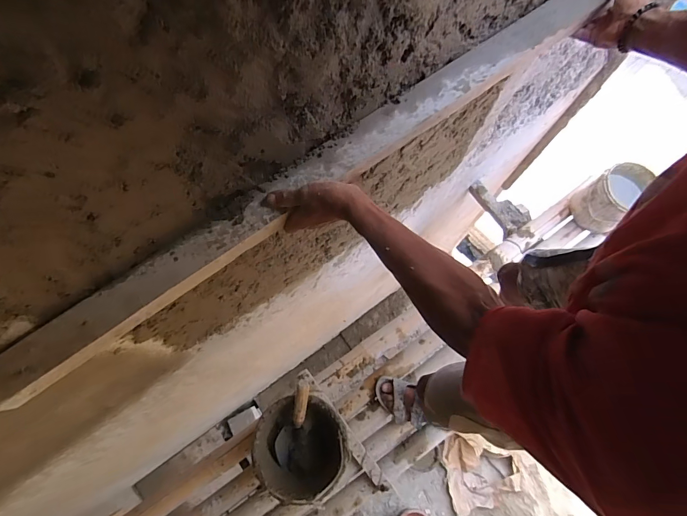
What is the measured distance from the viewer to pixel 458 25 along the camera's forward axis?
0.517 metres

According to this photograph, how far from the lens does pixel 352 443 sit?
1.127m

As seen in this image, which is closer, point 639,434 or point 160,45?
point 639,434

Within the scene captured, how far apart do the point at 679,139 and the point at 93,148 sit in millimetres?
2708

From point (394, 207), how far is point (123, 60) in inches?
33.32

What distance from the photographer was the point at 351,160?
53.5 centimetres

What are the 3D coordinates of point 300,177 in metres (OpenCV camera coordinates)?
(-0.061, -0.112, 0.526)

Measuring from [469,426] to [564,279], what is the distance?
0.305 m

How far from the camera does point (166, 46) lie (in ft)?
0.964

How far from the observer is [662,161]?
6.803 ft

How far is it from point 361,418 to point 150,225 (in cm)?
93.8

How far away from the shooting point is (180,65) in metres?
0.313

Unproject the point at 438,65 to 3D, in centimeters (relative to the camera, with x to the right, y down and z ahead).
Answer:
(14.5, -29.3, 57.4)

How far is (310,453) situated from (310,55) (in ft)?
3.333

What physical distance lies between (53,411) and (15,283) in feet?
1.600

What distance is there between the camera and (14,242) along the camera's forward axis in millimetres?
348

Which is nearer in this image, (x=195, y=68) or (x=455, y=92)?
(x=195, y=68)

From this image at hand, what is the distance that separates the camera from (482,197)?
1514mm

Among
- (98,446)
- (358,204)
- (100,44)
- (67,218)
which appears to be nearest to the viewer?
(100,44)

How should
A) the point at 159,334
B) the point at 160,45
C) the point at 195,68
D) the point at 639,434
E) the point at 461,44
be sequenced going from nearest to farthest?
1. the point at 639,434
2. the point at 160,45
3. the point at 195,68
4. the point at 461,44
5. the point at 159,334

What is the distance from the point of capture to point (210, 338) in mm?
983

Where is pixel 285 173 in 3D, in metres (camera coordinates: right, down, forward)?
(-0.081, -0.118, 0.525)

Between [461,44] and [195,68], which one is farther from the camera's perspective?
[461,44]
